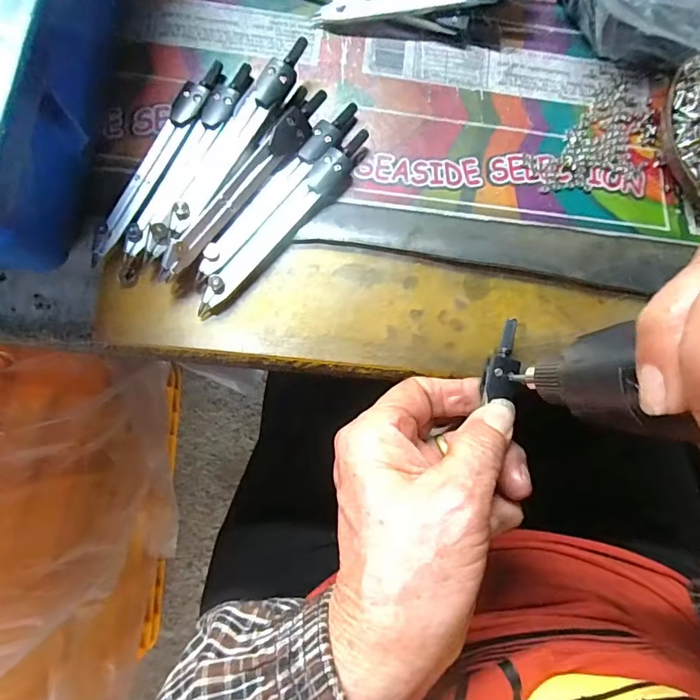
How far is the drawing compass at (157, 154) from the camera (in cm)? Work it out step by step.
Opposite edges: (217, 59), (94, 265)
True size: about 11.3 cm
Apparent size = sqrt((217 - 94)^2 + (265 - 59)^2) = 240 px
Focal length: about 440 px
Distance = focal length * true size / apparent size = 440 * 11.3 / 240 = 20.7 cm
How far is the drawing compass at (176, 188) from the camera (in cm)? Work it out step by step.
Opposite edges: (249, 64), (119, 278)
True size: about 11.7 cm
Apparent size = sqrt((249 - 119)^2 + (278 - 64)^2) = 250 px
Distance = focal length * true size / apparent size = 440 * 11.7 / 250 = 20.6 cm
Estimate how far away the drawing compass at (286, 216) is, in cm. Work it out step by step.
Opposite edges: (199, 306), (367, 140)
True size: about 11.0 cm
Apparent size = sqrt((367 - 199)^2 + (306 - 140)^2) = 236 px
Distance = focal length * true size / apparent size = 440 * 11.0 / 236 = 20.5 cm
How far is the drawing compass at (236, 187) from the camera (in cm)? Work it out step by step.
Opposite edges: (322, 90), (164, 280)
True size: about 11.3 cm
Apparent size = sqrt((322 - 164)^2 + (280 - 90)^2) = 247 px
Distance = focal length * true size / apparent size = 440 * 11.3 / 247 = 20.1 cm
